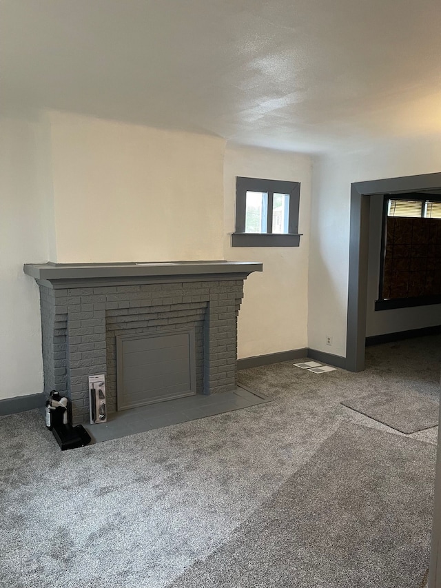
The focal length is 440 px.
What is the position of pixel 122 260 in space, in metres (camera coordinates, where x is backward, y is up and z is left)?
(-3.78, 0.28, 0.83)

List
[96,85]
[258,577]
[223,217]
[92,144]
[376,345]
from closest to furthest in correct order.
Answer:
[258,577] < [96,85] < [92,144] < [223,217] < [376,345]

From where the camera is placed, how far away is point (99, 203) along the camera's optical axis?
3607mm

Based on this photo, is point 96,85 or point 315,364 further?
point 315,364

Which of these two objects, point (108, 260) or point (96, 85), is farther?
point (108, 260)

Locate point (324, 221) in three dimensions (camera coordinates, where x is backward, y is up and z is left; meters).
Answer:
(-5.16, 0.84, -1.20)

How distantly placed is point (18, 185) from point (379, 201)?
440 centimetres

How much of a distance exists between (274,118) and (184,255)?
4.65 ft

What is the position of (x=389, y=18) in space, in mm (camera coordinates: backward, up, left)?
(-1923, 1192, -731)

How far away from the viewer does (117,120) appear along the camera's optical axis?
3.57 metres

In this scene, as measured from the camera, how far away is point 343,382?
4.57m

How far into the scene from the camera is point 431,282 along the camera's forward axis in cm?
662

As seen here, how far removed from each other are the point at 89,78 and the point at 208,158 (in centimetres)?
163

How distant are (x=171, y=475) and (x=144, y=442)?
50 centimetres

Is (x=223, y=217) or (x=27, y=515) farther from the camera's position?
(x=223, y=217)

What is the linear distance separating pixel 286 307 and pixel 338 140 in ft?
6.37

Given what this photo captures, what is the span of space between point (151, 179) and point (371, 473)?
111 inches

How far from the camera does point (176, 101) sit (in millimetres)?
3098

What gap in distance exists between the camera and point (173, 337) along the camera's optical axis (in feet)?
13.1

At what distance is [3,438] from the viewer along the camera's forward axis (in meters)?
3.23

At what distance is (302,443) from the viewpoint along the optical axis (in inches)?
125

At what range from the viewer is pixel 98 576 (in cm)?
192

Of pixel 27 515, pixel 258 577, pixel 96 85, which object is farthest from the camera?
pixel 96 85
